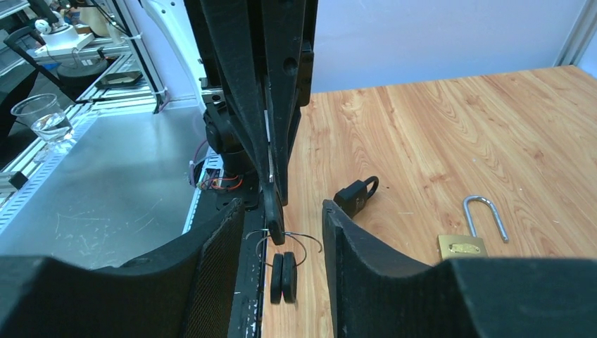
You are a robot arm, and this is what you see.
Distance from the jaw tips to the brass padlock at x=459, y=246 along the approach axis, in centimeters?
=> Approximately 9.4 centimeters.
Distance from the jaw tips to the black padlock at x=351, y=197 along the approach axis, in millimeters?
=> Approximately 162 millimeters.
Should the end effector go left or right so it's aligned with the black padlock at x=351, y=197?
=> Right.
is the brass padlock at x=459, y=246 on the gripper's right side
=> Yes.
